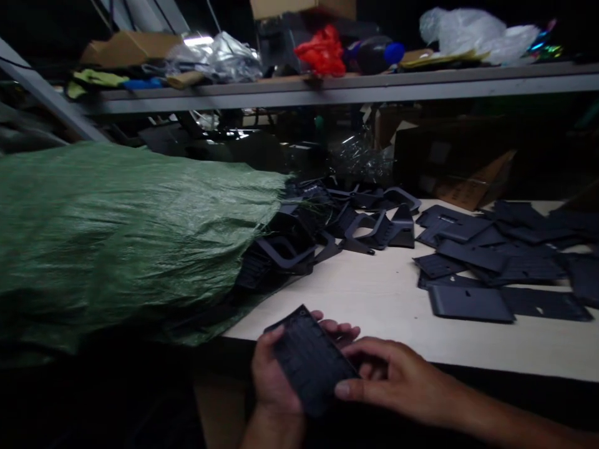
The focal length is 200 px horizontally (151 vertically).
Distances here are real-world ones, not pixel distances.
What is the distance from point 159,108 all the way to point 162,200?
1.009ft

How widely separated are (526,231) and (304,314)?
0.60 m

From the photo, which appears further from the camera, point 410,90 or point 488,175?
point 488,175

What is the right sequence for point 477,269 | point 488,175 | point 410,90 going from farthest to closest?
point 488,175 > point 477,269 > point 410,90

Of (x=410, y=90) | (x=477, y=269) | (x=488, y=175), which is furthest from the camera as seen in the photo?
(x=488, y=175)

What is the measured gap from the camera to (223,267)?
1.203 feet

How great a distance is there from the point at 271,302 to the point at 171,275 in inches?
8.00

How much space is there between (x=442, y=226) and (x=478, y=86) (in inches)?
15.61

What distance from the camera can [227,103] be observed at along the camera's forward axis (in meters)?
0.45

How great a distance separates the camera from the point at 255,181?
413 millimetres

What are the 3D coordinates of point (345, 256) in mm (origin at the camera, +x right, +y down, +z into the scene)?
(123, 113, 509)

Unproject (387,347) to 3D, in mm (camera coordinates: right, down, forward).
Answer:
(113, 211, 236)

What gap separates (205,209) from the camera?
386 mm

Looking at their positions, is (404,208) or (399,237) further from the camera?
(404,208)

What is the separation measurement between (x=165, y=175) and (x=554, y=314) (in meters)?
0.80

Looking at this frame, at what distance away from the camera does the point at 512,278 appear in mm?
330

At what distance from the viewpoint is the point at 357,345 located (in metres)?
0.26

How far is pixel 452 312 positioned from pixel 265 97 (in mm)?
662

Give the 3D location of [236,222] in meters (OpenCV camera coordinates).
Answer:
(-0.105, -0.004, 0.378)

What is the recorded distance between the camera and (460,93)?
0.30 metres

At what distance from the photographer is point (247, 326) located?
395mm

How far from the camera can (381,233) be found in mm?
508

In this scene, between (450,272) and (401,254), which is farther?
(401,254)
